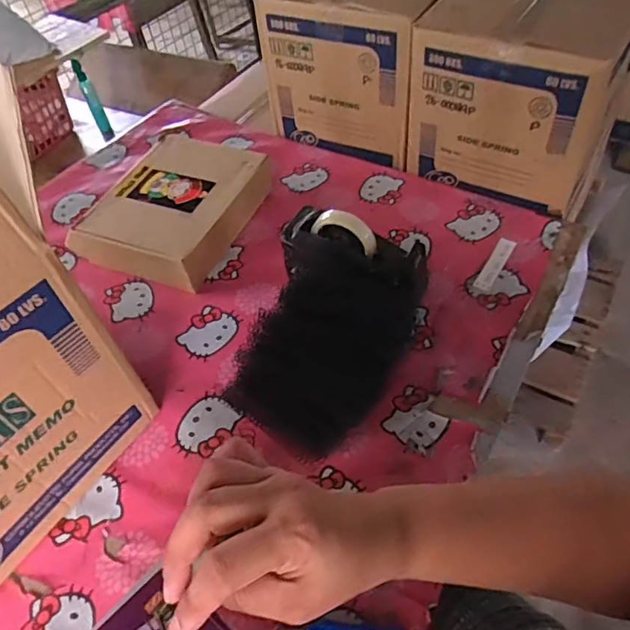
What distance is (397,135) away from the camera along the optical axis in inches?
35.51

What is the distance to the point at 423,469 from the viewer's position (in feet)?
1.993

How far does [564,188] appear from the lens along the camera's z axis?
2.608 feet

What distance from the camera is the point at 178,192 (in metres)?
0.839

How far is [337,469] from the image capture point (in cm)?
61.5

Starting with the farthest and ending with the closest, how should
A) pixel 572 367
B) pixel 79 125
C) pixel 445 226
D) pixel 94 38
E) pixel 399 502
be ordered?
pixel 79 125, pixel 94 38, pixel 572 367, pixel 445 226, pixel 399 502

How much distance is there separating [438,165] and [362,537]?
727 millimetres

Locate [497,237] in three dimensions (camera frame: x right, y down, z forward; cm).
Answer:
(28.7, -12.1, 81.3)

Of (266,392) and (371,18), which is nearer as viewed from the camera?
(266,392)

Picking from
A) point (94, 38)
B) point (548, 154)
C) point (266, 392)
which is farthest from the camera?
point (94, 38)

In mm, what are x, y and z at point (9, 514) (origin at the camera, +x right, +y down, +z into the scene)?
(-307, 201, 548)

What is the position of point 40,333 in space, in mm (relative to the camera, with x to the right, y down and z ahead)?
(-249, 16, 491)

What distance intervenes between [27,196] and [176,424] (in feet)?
1.095

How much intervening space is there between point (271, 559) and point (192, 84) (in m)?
1.868

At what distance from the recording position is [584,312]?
4.772 feet

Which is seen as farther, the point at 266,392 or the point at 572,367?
the point at 572,367

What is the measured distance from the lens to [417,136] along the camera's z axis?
0.866m

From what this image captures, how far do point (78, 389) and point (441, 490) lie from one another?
15.68 inches

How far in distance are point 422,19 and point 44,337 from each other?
669 millimetres

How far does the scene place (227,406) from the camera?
0.679m

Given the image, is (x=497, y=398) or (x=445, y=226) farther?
(x=445, y=226)

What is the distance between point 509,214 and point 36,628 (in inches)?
31.65

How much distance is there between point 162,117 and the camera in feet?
3.671
